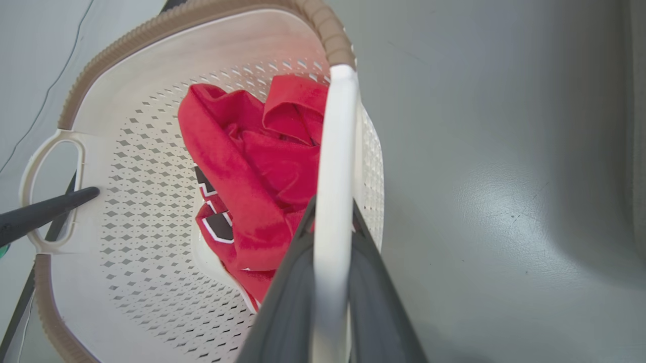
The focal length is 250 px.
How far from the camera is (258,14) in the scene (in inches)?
4.97

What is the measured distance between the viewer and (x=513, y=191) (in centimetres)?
19.5

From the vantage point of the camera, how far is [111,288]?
0.736 feet

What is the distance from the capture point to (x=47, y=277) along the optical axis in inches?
7.72

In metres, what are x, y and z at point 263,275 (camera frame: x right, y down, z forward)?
(-0.042, 0.068, 0.176)

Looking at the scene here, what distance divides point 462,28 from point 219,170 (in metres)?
0.240

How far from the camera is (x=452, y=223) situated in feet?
0.694

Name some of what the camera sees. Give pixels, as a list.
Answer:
- side handle (335, 150)

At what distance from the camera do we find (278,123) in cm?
16.9

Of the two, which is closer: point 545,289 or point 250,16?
point 250,16

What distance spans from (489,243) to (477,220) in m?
0.020

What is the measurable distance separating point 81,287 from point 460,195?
13.51 inches

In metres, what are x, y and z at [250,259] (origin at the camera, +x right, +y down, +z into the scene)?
(-0.049, 0.054, 0.169)

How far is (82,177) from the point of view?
0.223 metres

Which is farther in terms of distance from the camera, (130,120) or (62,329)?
(130,120)

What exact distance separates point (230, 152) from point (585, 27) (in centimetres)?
29.3

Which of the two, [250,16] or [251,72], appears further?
[251,72]

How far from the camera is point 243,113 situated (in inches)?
7.03
